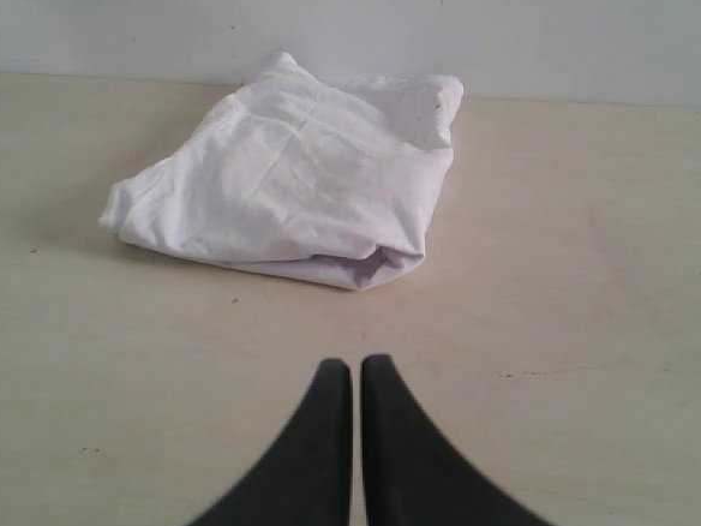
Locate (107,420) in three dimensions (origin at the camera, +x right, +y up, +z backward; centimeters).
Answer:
(-13.1, -8.5, -32.6)

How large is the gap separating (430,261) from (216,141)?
212 mm

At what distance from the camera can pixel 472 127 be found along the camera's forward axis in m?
0.595

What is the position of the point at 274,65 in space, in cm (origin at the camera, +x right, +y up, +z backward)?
(-8.1, 21.0, -62.3)

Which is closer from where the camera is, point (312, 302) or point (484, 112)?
point (312, 302)

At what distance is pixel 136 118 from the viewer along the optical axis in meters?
0.623

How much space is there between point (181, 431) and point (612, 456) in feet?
0.731

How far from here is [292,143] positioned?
1.641ft

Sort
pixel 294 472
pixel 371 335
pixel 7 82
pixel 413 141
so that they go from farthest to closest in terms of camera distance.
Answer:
pixel 7 82 > pixel 413 141 > pixel 371 335 > pixel 294 472

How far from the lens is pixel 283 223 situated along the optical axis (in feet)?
1.320

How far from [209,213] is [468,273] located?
19.3 centimetres

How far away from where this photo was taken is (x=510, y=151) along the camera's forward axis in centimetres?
55.4

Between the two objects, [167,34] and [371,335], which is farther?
[167,34]

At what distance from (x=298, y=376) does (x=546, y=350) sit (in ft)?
0.494

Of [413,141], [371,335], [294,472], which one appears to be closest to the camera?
[294,472]

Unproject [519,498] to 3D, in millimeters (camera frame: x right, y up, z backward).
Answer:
(80, -112, -288)

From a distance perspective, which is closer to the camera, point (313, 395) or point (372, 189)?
point (313, 395)

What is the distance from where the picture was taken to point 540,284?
16.10 inches

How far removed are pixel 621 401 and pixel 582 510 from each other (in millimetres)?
74

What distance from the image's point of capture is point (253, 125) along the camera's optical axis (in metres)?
0.535

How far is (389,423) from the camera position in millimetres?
87

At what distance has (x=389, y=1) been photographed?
1.930 feet

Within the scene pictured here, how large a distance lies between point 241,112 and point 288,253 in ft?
0.755
